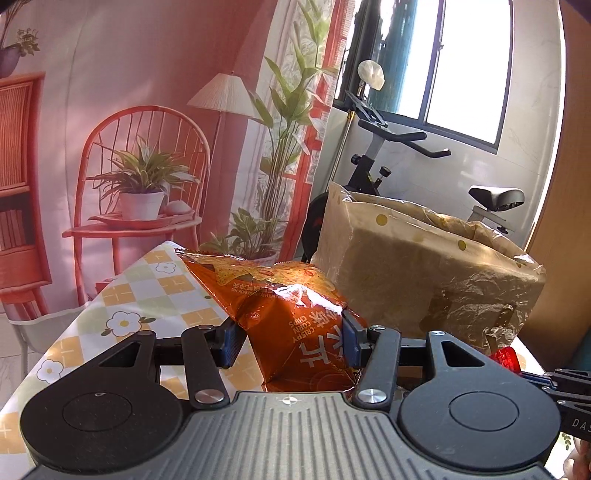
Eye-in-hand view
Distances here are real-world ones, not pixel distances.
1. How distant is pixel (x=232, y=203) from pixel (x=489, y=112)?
About 134.6 centimeters
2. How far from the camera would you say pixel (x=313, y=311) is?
About 12.5 centimeters
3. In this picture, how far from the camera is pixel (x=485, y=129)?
About 106.1 centimeters
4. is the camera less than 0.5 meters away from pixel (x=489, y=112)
No
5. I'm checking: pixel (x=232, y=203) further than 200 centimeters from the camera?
No
